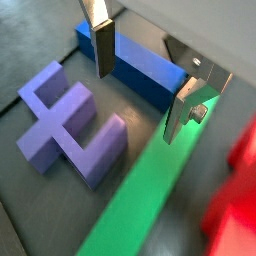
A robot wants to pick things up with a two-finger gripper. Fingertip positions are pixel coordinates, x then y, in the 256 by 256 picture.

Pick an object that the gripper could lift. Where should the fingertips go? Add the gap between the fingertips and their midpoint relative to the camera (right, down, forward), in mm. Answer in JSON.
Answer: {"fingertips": [[20, 160], [83, 134]], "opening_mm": 84, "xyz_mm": [-96, 18, 207]}

